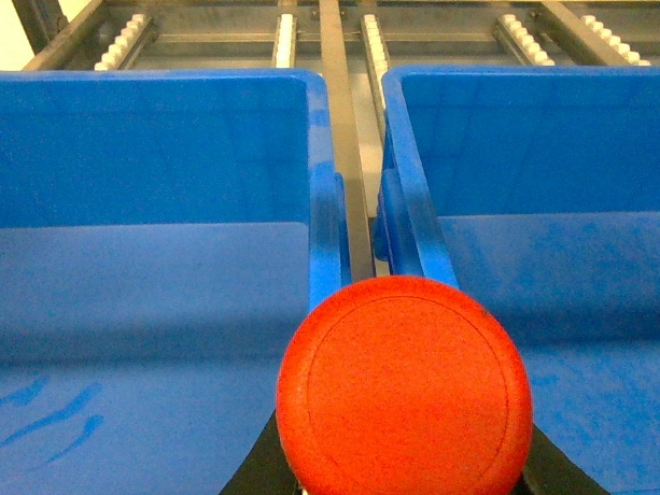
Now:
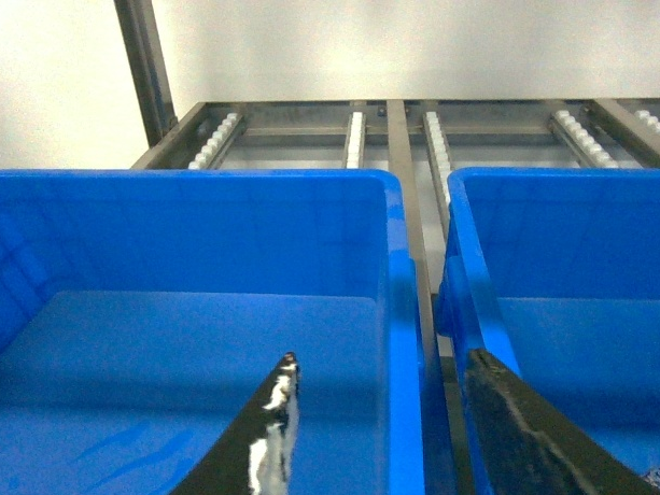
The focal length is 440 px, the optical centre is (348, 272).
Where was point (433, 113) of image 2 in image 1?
[371, 16]
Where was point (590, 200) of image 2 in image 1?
[537, 104]
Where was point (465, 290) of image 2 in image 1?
[401, 206]
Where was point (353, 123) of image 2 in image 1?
[282, 27]
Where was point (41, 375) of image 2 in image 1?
out of view
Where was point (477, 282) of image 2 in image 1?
[414, 197]
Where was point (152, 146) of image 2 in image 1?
[37, 53]
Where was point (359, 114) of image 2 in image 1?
[288, 17]
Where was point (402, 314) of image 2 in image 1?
[324, 235]
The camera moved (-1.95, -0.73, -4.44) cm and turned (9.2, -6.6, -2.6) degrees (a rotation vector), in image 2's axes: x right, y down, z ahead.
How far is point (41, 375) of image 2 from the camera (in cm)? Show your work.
Same point in image 1: out of view, so can't triangulate
Depth by eye ≈ 43.4 cm
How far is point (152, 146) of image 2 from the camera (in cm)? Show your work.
Same point in image 1: (37, 53)
Lens distortion: small
With the camera's turn undone = (37, 53) rotated by (-9.2, 6.6, 2.6) degrees = (131, 136)
Disparity in x = 131 - 152 = -21 px
Pixels from centre = 131 - 348 = -217 px
Depth = (focal length × move right - pixels from centre × move ahead) / disparity = (440 × (-1.95) - (-217) × (-4.44)) / (-21) = (-858 - 963.48) / (-21) = -1821.48 / (-21) = 86.7 cm
